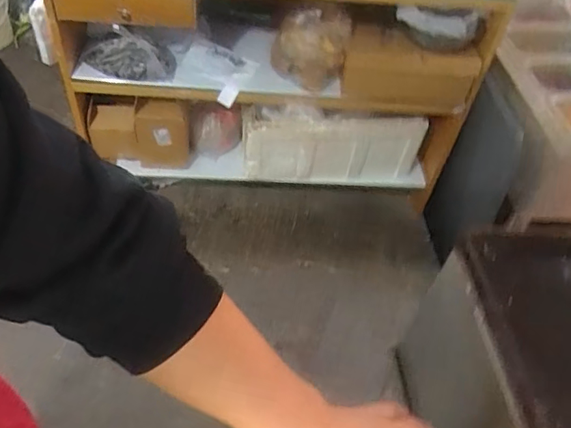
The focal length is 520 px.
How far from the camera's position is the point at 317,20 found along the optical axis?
1.295 meters

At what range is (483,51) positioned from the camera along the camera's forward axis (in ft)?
4.321

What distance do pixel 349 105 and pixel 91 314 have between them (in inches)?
47.56

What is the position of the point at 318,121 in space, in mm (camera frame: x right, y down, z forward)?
(93, -263, 1466)

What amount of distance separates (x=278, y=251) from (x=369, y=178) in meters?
0.364

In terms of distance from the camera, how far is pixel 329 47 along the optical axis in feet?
4.342

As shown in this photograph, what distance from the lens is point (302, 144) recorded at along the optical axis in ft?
4.930

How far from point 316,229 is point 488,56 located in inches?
26.85

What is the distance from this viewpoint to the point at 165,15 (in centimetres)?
124.1

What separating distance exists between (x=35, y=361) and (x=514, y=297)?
1.228 meters

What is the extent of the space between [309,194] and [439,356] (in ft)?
3.955

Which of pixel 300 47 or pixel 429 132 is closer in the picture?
pixel 300 47

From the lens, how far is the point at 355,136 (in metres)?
1.515

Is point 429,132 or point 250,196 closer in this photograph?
point 429,132

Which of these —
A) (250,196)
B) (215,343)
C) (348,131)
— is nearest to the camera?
(215,343)

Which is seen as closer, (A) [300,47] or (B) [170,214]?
(B) [170,214]

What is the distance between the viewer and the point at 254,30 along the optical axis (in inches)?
59.35

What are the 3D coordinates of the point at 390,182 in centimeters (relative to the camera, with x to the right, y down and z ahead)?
(32.7, -9.9, 163.2)

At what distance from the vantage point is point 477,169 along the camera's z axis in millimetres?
1625

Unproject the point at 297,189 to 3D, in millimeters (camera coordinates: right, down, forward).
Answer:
(42, -87, 1840)

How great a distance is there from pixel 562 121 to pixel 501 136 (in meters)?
0.250

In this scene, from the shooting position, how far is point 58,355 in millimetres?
1393

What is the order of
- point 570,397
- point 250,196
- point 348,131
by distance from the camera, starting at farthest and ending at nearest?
point 250,196 → point 348,131 → point 570,397
